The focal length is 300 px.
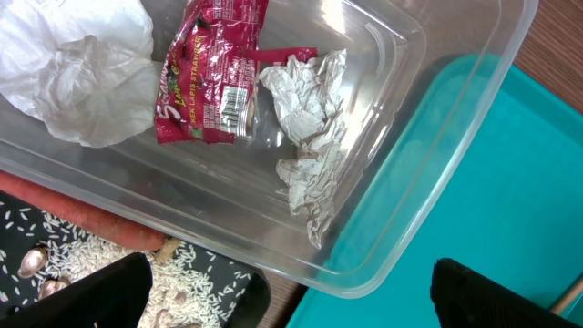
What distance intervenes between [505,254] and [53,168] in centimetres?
36.6

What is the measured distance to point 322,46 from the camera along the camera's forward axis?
0.735 feet

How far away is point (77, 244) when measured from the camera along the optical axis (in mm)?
227

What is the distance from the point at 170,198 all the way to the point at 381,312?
22.0 centimetres

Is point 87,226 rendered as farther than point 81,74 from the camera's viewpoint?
Yes

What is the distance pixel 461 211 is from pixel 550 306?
0.536 feet

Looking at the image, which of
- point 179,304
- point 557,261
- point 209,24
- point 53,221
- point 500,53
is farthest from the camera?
point 557,261

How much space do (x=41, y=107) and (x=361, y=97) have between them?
20.2 centimetres

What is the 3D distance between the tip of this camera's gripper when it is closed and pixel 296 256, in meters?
0.17

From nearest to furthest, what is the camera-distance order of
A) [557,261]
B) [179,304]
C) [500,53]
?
[500,53] < [179,304] < [557,261]

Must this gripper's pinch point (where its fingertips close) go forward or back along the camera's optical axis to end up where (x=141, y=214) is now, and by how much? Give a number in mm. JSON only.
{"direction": "forward", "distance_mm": 36}

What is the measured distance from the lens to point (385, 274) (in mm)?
156

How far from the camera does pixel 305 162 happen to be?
19.9 cm

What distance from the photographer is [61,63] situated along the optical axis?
0.15 metres

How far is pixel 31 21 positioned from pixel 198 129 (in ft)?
0.35

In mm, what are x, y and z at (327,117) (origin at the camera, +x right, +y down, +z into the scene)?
(25, -34, 216)

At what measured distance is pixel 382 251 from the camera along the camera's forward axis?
15.9cm

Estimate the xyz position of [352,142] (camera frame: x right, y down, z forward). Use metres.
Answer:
(0.049, -0.018, 0.242)

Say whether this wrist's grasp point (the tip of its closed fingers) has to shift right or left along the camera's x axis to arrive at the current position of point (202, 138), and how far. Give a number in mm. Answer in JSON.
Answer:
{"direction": "left", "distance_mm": 60}

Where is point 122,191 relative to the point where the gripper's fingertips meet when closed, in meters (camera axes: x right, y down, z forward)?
(-0.079, -0.021, 0.044)

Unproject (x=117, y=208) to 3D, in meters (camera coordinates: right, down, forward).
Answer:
(-0.076, 0.019, 0.128)

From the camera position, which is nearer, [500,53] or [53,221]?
[500,53]

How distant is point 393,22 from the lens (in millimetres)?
226

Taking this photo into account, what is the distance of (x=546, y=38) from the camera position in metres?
0.26

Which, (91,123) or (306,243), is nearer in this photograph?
(91,123)

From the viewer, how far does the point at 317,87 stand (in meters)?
0.21

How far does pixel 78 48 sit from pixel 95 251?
0.510 feet
